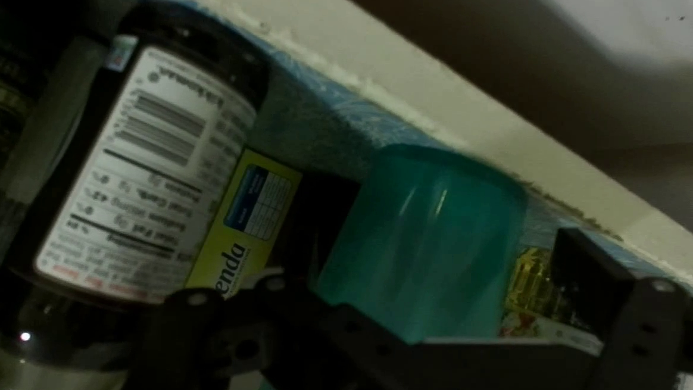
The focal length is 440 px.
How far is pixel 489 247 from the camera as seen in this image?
0.151m

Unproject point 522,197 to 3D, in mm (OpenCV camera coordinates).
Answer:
(65, 1, 161)

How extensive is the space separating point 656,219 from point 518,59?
0.118m

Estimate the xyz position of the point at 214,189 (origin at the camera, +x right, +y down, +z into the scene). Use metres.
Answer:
(-0.038, -0.002, 0.125)

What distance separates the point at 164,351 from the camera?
9.0 cm

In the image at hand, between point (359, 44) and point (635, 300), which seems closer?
point (635, 300)

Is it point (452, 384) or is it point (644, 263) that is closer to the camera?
point (452, 384)

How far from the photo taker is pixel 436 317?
145 millimetres

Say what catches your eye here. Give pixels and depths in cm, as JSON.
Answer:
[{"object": "cup", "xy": [425, 246], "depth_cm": 14.7}, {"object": "yellow box", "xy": [245, 234], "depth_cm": 33.1}, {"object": "dark bottle", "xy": [144, 168], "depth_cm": 11.0}]

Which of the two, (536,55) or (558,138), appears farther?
(558,138)

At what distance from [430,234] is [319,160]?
0.133 meters

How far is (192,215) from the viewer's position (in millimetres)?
120

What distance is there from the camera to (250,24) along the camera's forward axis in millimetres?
115

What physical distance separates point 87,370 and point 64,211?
41mm

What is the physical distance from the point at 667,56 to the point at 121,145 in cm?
23.5

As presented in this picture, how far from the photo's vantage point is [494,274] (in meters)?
0.153

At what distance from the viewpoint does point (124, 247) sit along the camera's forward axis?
10.9 cm

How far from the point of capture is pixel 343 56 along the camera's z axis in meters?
0.126
